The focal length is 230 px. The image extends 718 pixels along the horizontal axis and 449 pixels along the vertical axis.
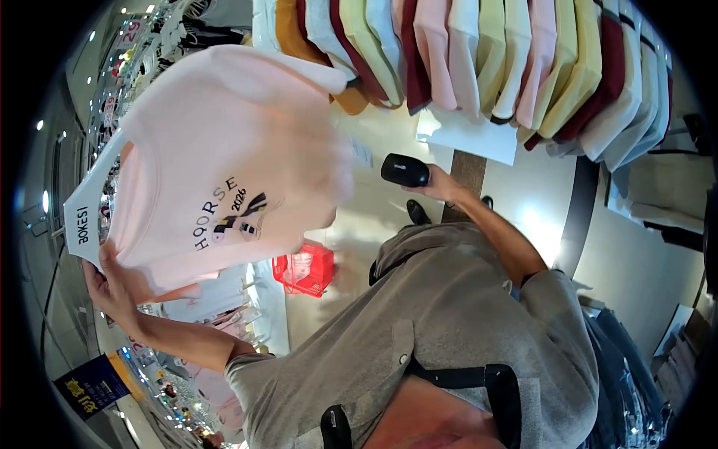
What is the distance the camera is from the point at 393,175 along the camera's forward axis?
45.9 centimetres

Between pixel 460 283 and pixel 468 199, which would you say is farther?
pixel 468 199

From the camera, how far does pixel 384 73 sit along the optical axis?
32.6 centimetres

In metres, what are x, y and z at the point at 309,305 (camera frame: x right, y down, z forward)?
(-0.601, 0.637, 2.154)

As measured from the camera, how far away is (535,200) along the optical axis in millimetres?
1263

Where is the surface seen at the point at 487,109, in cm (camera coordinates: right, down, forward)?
(19.2, -21.8, 29.8)

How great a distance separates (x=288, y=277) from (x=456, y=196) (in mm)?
1740

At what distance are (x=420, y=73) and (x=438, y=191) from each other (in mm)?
238

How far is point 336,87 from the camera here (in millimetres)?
242

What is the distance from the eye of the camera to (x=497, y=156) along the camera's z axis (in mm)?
1136

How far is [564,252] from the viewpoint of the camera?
1.163 meters

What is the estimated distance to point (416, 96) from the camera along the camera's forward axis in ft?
1.161

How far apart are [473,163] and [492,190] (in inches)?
8.69

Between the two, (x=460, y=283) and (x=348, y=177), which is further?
(x=348, y=177)

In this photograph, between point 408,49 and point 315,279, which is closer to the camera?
point 408,49

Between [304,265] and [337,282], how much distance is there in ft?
1.046

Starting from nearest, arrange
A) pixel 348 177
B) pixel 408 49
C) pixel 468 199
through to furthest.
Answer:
pixel 408 49, pixel 468 199, pixel 348 177

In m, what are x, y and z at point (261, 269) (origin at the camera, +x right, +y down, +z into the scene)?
(-1.218, 0.313, 2.347)

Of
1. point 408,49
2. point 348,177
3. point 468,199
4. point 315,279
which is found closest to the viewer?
point 408,49

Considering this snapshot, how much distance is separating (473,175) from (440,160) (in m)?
0.229

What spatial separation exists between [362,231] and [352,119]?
854 mm

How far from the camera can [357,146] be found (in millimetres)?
503

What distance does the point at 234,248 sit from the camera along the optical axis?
357 millimetres
